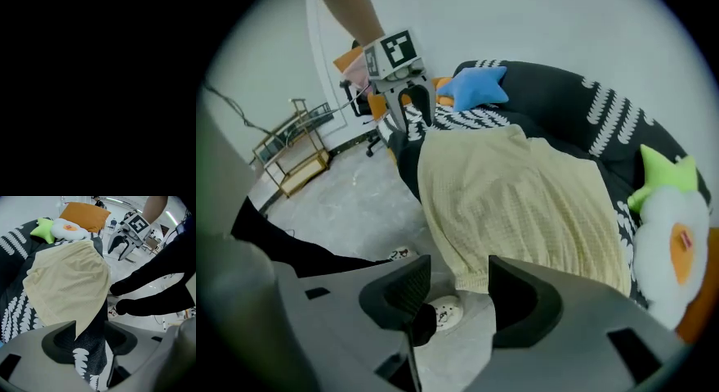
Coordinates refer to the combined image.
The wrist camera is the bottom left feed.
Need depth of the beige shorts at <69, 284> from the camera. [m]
About 0.177 m
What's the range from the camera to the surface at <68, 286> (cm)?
About 17.3 cm
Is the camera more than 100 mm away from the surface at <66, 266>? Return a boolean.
True
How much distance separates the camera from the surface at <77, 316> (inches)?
About 5.6 in
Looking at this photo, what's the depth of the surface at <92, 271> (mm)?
About 226 mm
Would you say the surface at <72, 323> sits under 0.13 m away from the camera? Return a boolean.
True
